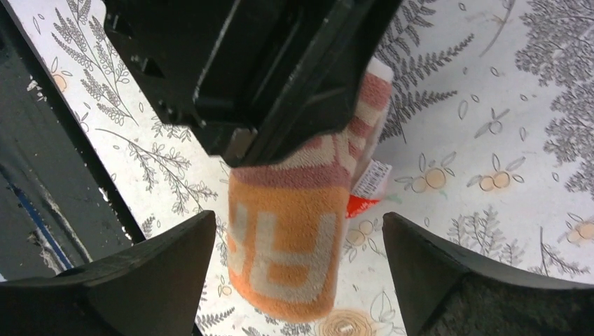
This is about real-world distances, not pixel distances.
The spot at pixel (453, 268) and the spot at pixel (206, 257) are 3.9 in apart.
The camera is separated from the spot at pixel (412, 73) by 6.4 in.
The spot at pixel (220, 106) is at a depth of 2.7 in.
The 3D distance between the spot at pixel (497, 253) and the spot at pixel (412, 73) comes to 4.9 in.
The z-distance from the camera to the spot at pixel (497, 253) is 7.5 in.
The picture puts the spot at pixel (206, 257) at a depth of 5.3 in.
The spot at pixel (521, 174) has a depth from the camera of 6.8 in.
